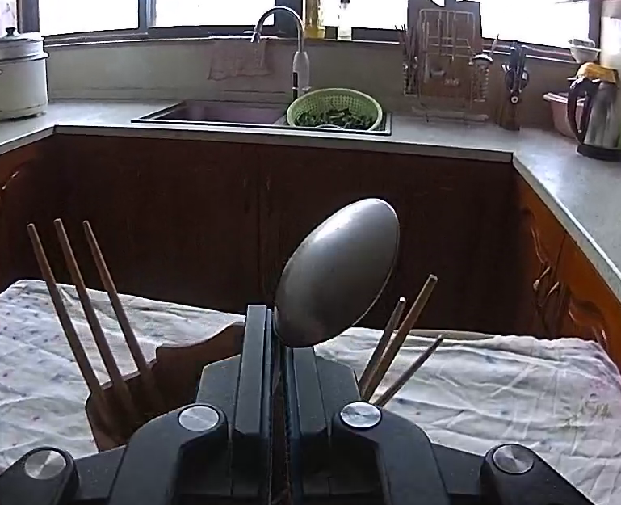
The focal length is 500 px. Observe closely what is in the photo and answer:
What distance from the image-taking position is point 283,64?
1.800 m

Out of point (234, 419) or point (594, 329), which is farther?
point (594, 329)

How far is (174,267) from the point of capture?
160.6 cm

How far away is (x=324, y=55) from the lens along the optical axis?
1766 millimetres

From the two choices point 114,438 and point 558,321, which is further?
point 558,321

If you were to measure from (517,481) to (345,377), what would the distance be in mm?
42

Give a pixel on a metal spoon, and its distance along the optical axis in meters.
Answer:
(341, 271), 0.109 meters

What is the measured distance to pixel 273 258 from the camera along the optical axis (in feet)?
5.030

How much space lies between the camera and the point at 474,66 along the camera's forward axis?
155.3 centimetres

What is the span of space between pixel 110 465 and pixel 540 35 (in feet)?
7.150

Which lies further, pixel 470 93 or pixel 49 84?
pixel 49 84

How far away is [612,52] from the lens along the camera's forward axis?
1.614 m

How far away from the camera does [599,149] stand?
49.64 inches

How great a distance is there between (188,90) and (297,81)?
509 mm

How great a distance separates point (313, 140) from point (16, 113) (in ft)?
3.583

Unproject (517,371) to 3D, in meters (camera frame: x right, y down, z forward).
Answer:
(0.232, 0.137, 0.516)

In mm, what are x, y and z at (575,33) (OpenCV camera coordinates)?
(1140, -872, 1732)

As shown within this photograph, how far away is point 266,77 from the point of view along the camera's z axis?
6.008 ft
